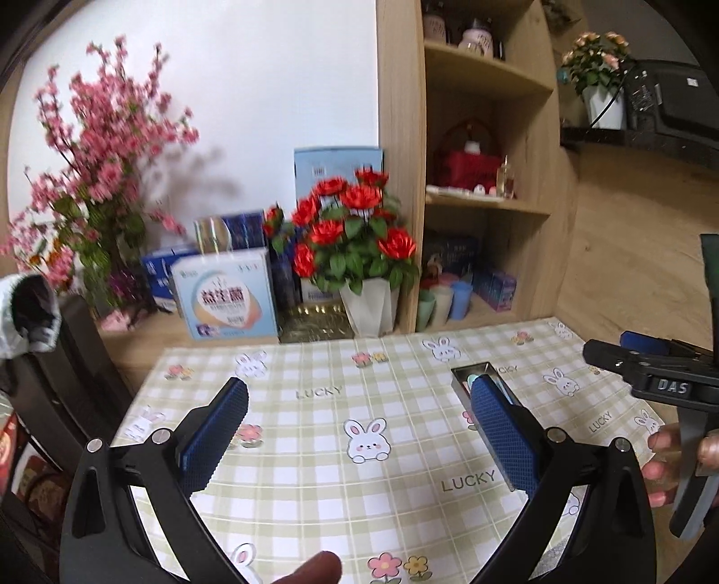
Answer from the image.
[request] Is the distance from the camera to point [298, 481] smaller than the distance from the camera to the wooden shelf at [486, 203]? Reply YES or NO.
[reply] YES
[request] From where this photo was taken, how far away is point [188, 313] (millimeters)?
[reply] Close to 683 millimeters.
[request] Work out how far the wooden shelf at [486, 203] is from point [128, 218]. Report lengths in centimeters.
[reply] 109.6 centimeters
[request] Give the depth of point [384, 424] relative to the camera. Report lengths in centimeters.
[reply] The depth is 45.6 centimeters.
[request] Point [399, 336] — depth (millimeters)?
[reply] Point [399, 336] sits about 710 millimeters away.
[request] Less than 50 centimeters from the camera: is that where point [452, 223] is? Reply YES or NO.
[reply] NO
